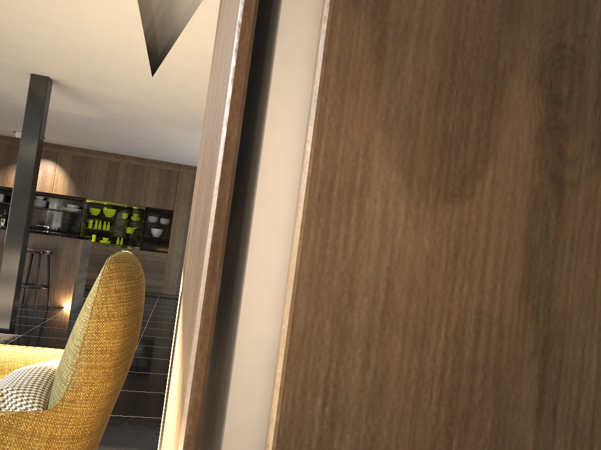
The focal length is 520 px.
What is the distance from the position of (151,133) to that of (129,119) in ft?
2.67

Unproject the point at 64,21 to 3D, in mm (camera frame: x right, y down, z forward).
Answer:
(-1797, -1601, 3959)

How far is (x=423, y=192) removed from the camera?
40cm

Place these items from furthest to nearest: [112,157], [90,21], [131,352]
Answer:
[112,157] > [90,21] > [131,352]

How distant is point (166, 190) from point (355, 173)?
10.5m

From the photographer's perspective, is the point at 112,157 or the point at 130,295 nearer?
the point at 130,295

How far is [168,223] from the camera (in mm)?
10969

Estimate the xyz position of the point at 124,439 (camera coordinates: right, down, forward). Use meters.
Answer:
(-1.00, 1.17, 2.95)

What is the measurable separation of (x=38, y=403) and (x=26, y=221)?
452cm

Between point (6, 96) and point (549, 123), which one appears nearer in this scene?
point (549, 123)

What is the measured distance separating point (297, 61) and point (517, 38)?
181 mm

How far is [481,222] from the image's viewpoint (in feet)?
1.36

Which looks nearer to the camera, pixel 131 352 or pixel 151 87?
pixel 131 352

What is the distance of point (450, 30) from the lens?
41cm

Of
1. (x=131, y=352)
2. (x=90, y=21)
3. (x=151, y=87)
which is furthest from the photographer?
(x=151, y=87)

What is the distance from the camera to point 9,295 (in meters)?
5.37

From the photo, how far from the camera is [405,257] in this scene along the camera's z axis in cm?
40

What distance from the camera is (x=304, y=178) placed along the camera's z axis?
0.38m

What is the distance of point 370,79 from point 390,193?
9cm

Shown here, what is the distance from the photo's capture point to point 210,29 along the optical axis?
3.74 metres

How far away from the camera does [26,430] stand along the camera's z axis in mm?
1320

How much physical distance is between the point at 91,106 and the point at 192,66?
103 inches

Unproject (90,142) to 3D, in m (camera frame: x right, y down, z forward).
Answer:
(-3.77, -1.61, 9.34)
